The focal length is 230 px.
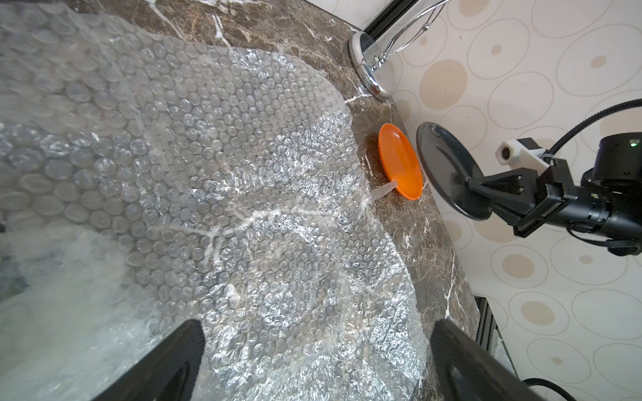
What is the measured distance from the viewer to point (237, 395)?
0.559 feet

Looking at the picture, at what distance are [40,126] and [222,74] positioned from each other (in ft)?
0.492

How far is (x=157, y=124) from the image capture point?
0.185 m

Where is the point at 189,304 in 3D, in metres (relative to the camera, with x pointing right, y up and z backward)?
(-0.096, -0.071, -0.166)

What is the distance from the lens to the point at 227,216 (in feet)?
0.668

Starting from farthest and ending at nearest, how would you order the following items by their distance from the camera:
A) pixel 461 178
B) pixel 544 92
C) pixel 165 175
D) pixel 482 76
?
pixel 482 76 → pixel 544 92 → pixel 461 178 → pixel 165 175

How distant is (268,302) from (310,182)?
0.138 m

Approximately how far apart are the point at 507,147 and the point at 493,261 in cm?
33.2

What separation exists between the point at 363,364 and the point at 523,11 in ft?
2.172

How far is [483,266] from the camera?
0.610 meters

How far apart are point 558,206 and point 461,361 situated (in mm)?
339

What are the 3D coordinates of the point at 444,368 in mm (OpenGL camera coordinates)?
(46, -59, -87)

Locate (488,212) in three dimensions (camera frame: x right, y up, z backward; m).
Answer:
(0.248, -0.017, -0.349)

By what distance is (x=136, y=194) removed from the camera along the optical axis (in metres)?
0.163

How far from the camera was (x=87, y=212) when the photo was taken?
14.2 cm

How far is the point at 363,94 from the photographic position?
0.471 meters

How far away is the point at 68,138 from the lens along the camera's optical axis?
5.74 inches

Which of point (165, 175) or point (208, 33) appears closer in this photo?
point (165, 175)

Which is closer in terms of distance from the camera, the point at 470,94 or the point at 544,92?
the point at 544,92

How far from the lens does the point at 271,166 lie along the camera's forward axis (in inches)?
10.00

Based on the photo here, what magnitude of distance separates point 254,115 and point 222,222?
123mm

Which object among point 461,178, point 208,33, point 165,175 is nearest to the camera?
point 165,175

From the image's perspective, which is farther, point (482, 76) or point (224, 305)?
point (482, 76)
